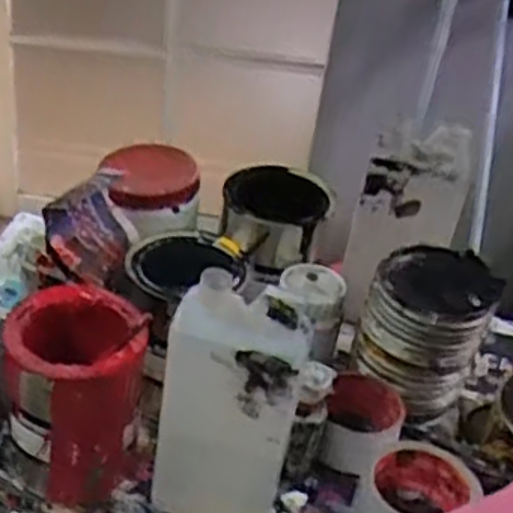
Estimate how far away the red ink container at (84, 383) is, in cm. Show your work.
Edges: (81, 283), (53, 504)
True size ≈ 18.1 cm
Apparent size = √((81 - 53)² + (504 - 283)²) = 223 px
Focal length ≈ 890 px
Depth = focal length × true size / apparent size = 890 × 18.1 / 223 = 72.2 cm
